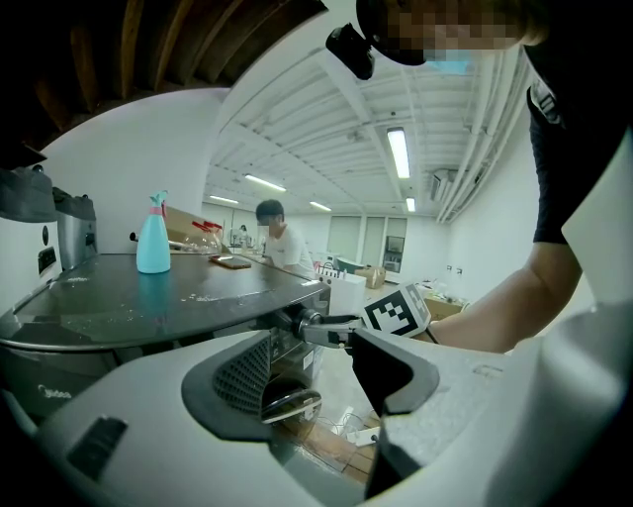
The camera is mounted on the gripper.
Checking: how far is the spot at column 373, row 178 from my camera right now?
Roughly 3255 millimetres
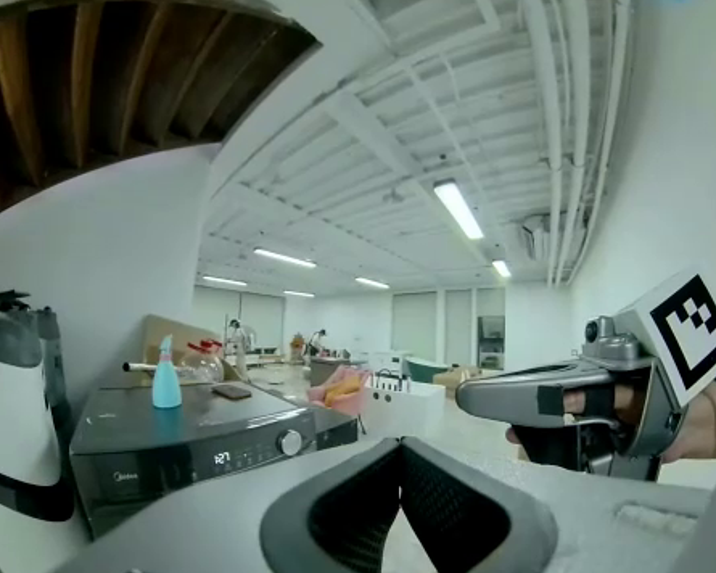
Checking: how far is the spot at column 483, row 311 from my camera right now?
Roughly 4918 millimetres
